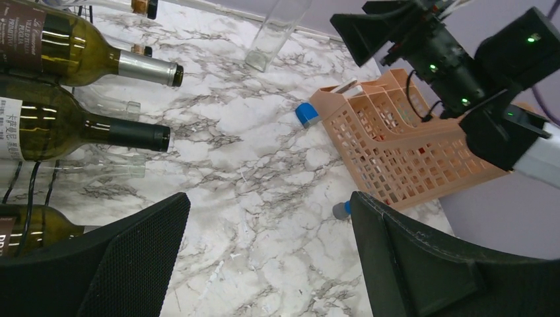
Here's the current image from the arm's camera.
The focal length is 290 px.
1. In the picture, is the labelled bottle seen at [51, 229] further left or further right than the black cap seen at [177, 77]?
left
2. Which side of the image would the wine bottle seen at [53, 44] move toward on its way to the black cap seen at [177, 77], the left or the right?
right
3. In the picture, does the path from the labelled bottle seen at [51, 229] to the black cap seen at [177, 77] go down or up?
up
